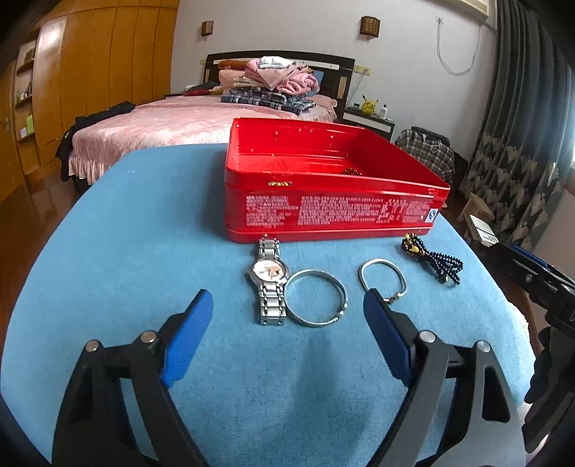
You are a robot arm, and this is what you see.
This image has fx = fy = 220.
Operator: Need depth of the pink bed at (161, 122) from the camera. Roughly is fine. Reply in plain English.
Robot: 74 centimetres, roughly.
Operator: Which one is more in the foreground, the open red tin box at (334, 206) or the silver watch at (271, 278)? Reply in plain English.
Robot: It looks like the silver watch is nearer.
Operator: distance camera the blue-covered table at (143, 233)
Roughly is fine. Reply in plain English.
Robot: 18 centimetres, roughly.
